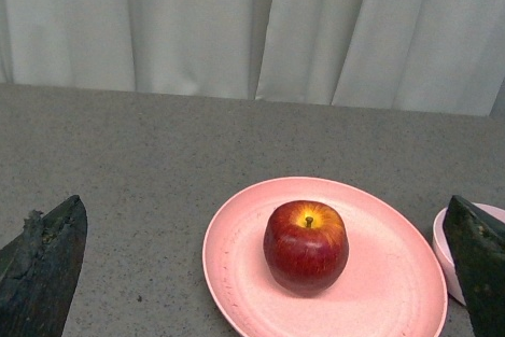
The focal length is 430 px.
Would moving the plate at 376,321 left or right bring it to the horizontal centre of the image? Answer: left
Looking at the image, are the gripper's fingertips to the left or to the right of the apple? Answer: left
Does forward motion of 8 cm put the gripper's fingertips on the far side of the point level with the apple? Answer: no
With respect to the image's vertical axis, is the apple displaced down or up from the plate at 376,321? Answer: up
